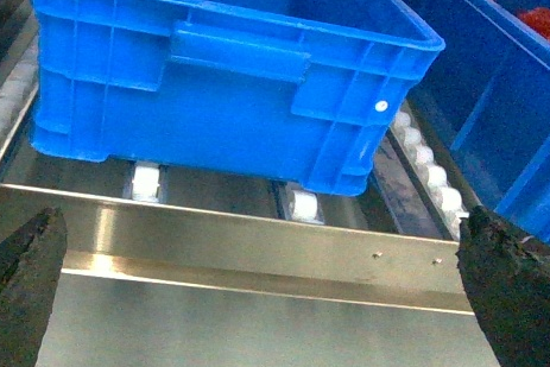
**Question:** In 3D, how far are the fingertips from the crate at pixel column 225, row 45? Answer in a sentence.
**Answer:** Distance is 242 millimeters.

